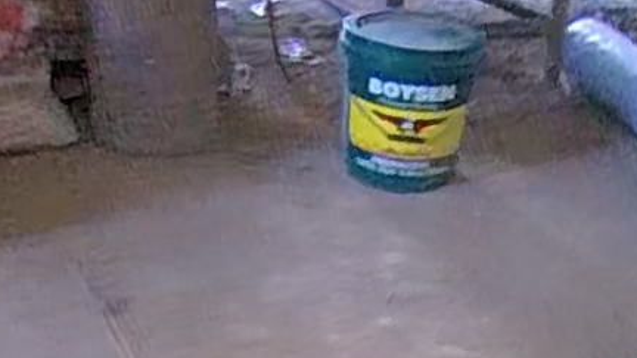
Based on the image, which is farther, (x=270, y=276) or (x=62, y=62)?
(x=62, y=62)

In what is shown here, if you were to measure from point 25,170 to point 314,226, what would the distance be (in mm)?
717

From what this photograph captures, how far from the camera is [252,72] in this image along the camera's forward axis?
282.7cm

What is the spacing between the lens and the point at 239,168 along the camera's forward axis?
6.884ft

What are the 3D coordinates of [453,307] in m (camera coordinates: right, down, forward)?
(0.243, 0.230, 1.627)

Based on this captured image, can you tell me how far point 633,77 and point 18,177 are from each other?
1.59m

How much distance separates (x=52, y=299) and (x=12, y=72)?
0.70 metres

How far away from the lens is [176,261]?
173.3 centimetres

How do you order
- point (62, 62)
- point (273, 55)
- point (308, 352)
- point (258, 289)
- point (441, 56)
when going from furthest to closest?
point (273, 55), point (62, 62), point (441, 56), point (258, 289), point (308, 352)

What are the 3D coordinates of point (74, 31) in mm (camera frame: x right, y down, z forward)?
(-540, -325, 2124)

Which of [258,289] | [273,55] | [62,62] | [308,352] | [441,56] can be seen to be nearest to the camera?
[308,352]

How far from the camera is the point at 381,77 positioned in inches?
74.08

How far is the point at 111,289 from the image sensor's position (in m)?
1.60

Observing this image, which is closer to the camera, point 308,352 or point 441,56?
point 308,352

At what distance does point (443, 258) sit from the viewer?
1.73 m

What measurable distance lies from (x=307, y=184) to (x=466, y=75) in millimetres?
397

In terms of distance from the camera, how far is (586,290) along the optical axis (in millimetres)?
1642

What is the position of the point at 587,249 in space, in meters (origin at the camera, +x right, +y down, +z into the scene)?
(0.527, 0.137, 1.759)

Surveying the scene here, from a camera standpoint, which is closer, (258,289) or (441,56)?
(258,289)

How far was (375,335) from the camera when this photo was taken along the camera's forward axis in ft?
4.92

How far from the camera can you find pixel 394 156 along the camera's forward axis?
197.9 cm

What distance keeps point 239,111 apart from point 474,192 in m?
0.78

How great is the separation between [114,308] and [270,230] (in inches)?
14.32
